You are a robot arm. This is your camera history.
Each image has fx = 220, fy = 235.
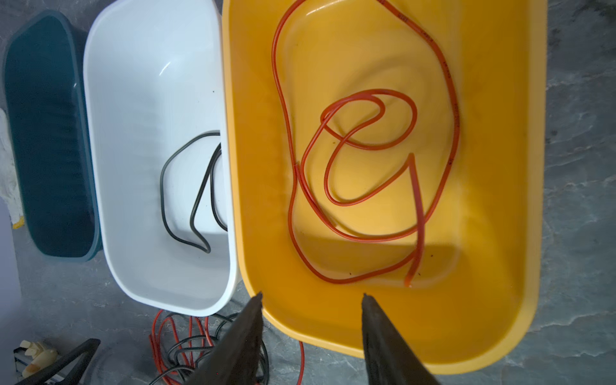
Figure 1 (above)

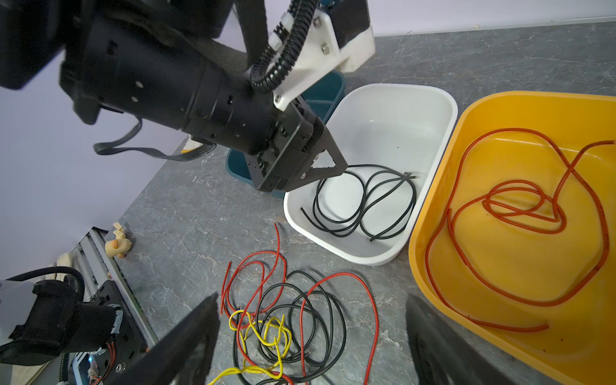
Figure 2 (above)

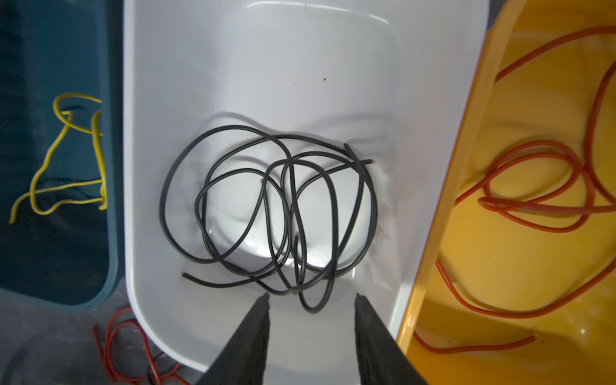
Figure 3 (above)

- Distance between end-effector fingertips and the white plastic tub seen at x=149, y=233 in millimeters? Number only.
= 115
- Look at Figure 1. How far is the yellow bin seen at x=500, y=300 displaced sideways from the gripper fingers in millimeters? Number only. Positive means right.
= +98
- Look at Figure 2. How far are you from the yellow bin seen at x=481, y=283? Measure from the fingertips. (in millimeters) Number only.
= 224
